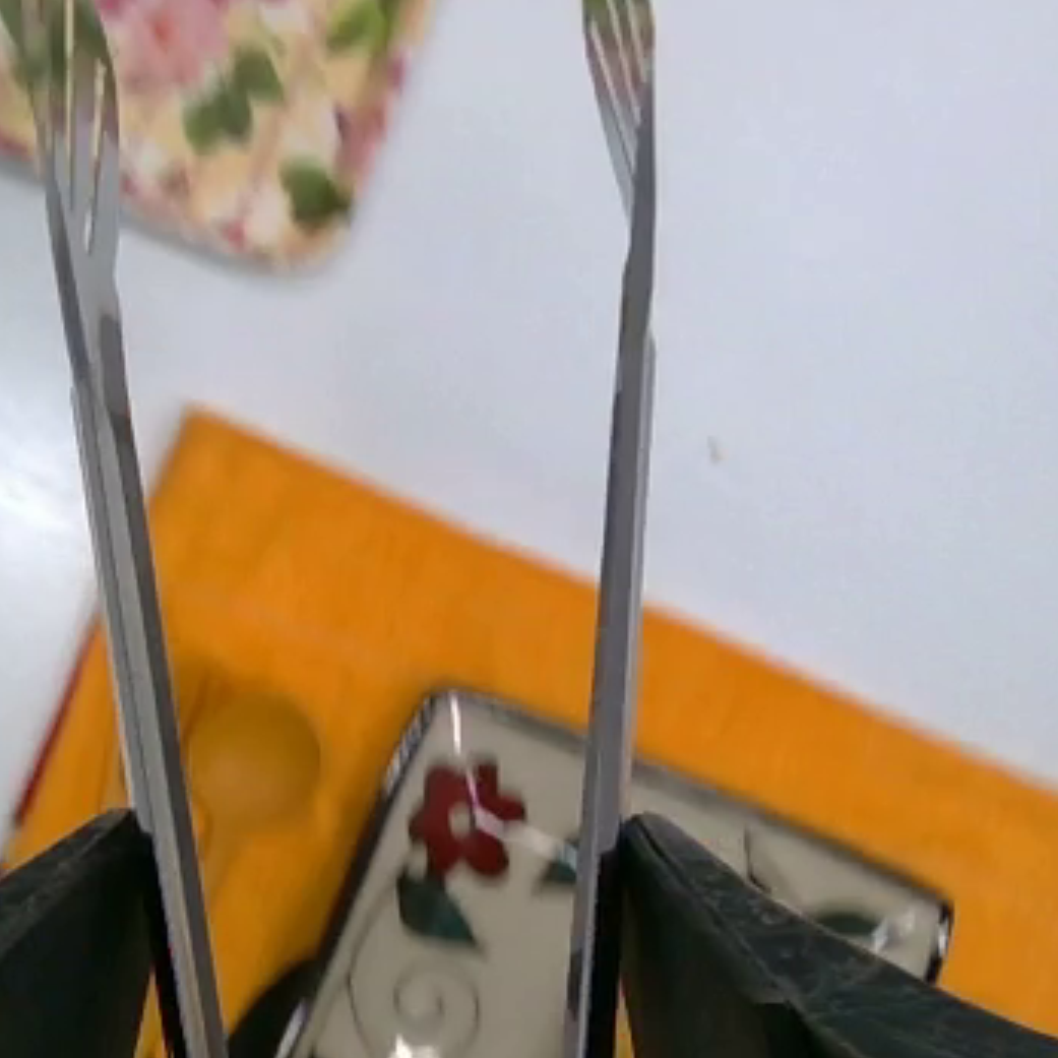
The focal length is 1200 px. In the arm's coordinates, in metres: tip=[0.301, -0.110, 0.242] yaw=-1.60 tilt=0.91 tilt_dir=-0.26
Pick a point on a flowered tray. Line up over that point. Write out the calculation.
Flowered tray: at (257, 65)
Going straight down, the gripper lands at: (216, 759)
Gap right in the image ≈ 0.014 m
Gap up in the image ≈ 0.208 m
Image right, in the arm's axes = (cos(yaw), sin(yaw)) = (cos(-1.60), sin(-1.60)) = (-0.029, -1.000)
Image up, in the arm's axes = (-sin(yaw), cos(yaw)) = (1.000, -0.029)
Move = gap right × image right + gap up × image up = 0.014 × (-0.029, -1.000) + 0.208 × (1.000, -0.029) = (0.208, -0.020) m
New position = tip + move = (0.301, -0.110) + (0.208, -0.020) = (0.509, -0.130) m
Length of the move = √(0.208² + (-0.020)²) = 0.209 m
Already lined up (within 0.02 m)? 0.209 ≥ 0.02, so no
